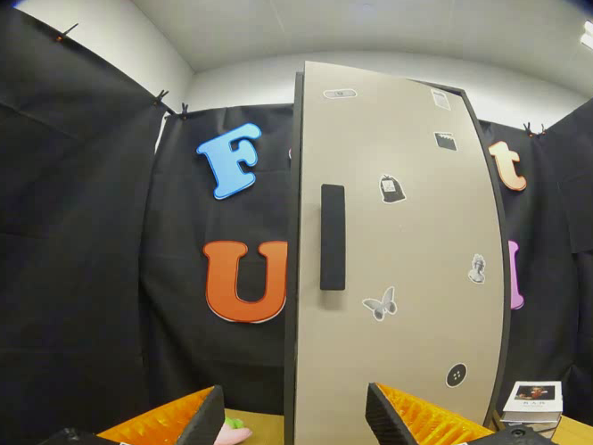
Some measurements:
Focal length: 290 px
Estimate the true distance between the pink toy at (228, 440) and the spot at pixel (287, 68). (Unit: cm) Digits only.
220.9
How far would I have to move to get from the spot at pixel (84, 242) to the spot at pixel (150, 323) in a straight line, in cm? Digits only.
39.7
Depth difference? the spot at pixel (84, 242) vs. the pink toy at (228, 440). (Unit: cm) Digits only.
29.3
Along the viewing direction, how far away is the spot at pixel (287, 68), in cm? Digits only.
175.0
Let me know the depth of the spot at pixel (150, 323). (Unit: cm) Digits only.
85.4
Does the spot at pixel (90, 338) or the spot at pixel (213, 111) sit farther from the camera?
spot at pixel (213, 111)
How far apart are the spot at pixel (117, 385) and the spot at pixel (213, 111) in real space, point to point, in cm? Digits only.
129.7
